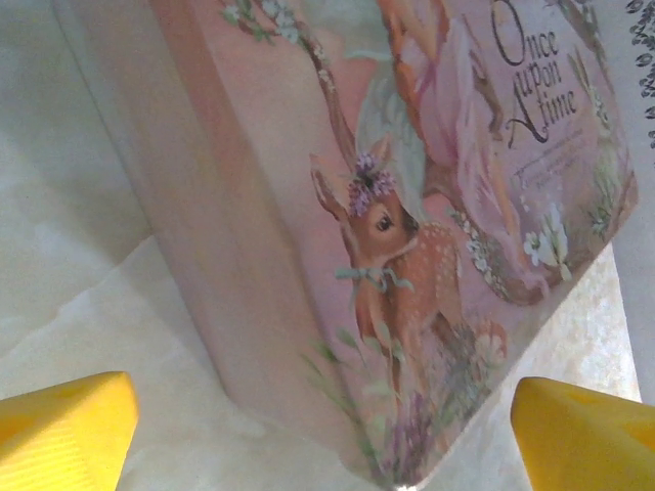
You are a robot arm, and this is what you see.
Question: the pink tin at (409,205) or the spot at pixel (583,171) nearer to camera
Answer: the pink tin at (409,205)

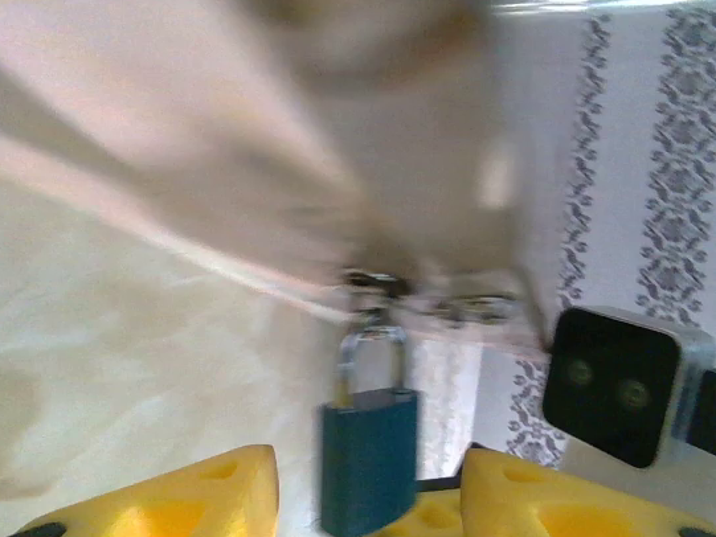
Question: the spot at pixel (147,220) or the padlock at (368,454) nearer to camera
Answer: the padlock at (368,454)

